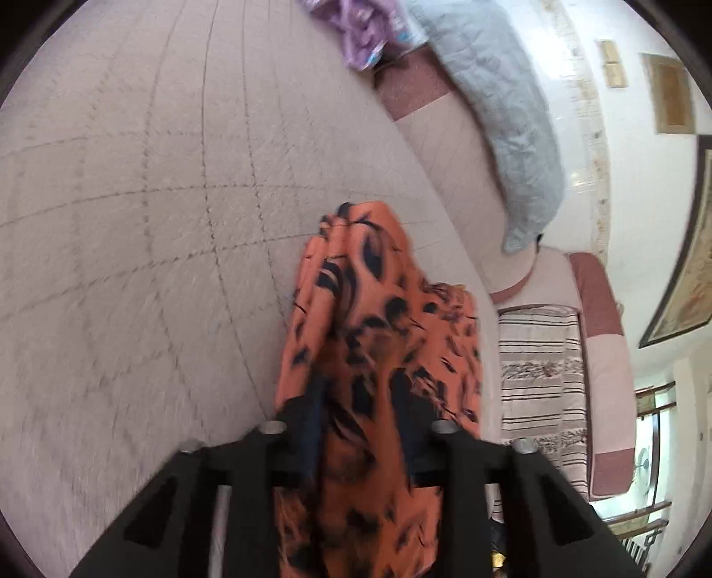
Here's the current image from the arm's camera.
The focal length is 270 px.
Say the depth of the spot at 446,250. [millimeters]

Maybe 471 mm.

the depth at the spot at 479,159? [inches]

18.7 in or so.

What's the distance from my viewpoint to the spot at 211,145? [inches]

Close to 4.9 in.

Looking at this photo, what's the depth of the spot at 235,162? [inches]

It's about 5.5 in away.

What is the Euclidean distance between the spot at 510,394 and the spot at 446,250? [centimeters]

The distance is about 60.4 cm.

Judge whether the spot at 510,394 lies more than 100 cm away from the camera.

no

